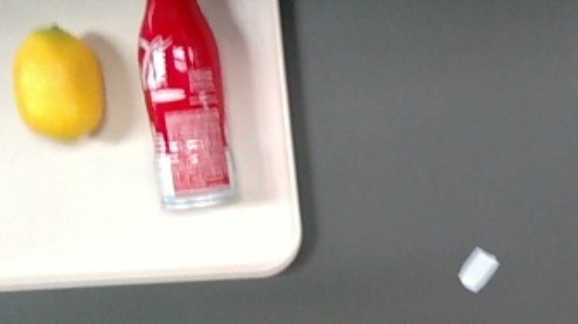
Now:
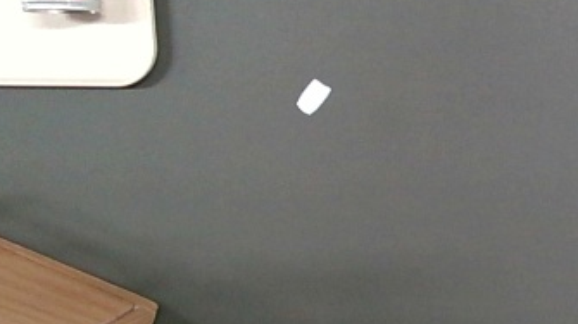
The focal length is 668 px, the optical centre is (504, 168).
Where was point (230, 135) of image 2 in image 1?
[386, 318]
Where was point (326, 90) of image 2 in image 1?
[491, 258]
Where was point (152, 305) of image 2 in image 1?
out of view
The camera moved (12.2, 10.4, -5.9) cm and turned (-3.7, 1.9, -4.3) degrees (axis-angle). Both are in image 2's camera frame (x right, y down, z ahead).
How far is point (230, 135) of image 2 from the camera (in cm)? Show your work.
Match in image 1: (386, 318)
Lens distortion: small
Corrected for the turn = (386, 318) rotated by (3.7, -1.9, 4.3) degrees = (355, 264)
Parallax in y = 264 − 135 = 129 px
Pixels from centre = 264 − 168 = 96 px
Depth = (focal length × move down − pixels from centre × move ahead) / parallax = (668 × 10.4 − 96 × (-5.9)) / 129 = (6947.2 − (-566.4)) / 129 = 7513.6 / 129 = 58.2 cm
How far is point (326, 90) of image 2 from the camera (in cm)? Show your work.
Match in image 1: (491, 258)
Lens distortion: small
Corrected for the turn = (491, 258) rotated by (3.7, -1.9, 4.3) degrees = (464, 212)
Parallax in x = 464 − 326 = 138 px
Pixels from centre = 464 − 504 = -40 px
Depth = (focal length × move right − pixels from centre × move ahead) / parallax = (668 × 12.2 − (-40) × (-5.9)) / 138 = (8149.6 − 236) / 138 = 7913.6 / 138 = 57.3 cm
